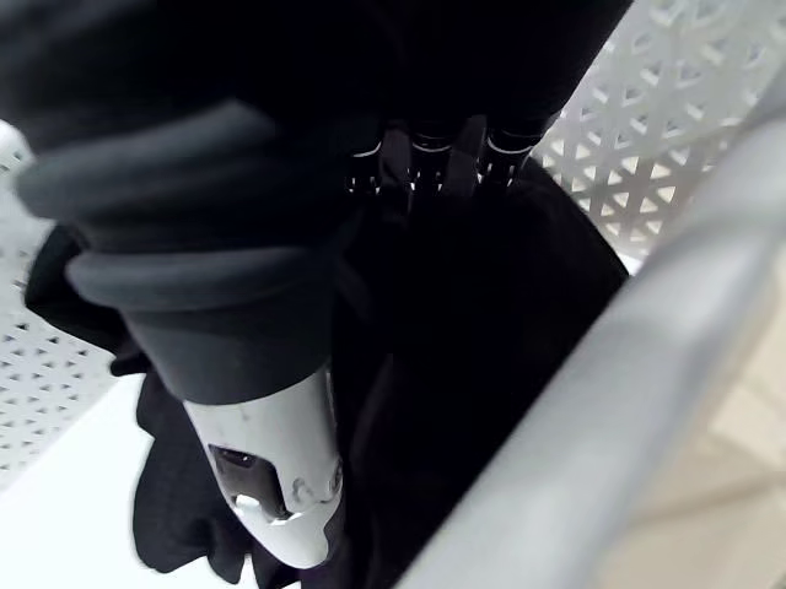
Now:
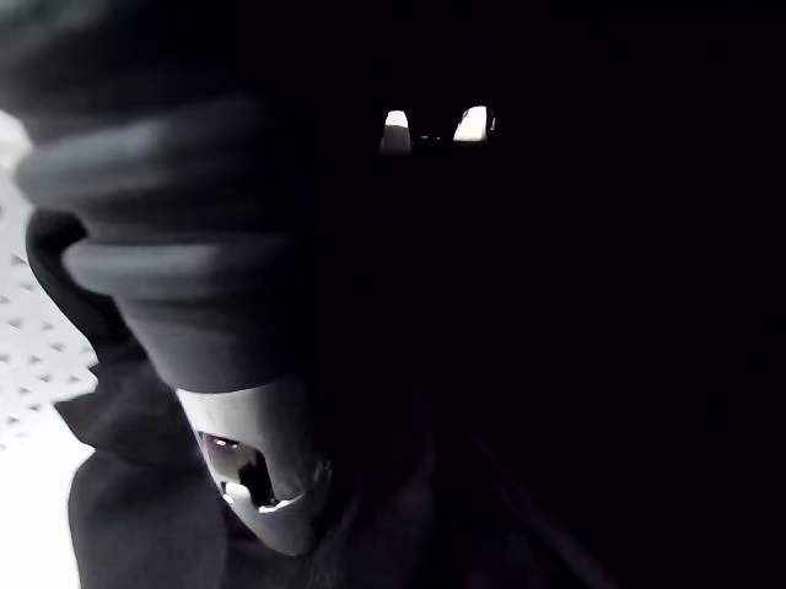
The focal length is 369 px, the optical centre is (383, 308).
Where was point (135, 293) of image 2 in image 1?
on the gripper
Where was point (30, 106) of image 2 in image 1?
on the gripper
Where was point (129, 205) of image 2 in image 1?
on the gripper
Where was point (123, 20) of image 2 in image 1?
on the gripper
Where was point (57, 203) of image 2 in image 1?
on the gripper
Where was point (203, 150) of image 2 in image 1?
on the gripper
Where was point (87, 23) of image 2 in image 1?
on the gripper
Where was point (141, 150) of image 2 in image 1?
on the gripper
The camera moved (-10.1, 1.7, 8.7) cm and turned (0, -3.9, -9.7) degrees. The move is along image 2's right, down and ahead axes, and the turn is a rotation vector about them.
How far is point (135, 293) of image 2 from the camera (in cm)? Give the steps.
In image 1: it moves with the camera, so can't triangulate
Depth by eye ≈ 4.8 cm
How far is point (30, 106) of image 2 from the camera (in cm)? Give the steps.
In image 1: it moves with the camera, so can't triangulate
Depth by eye ≈ 3.8 cm
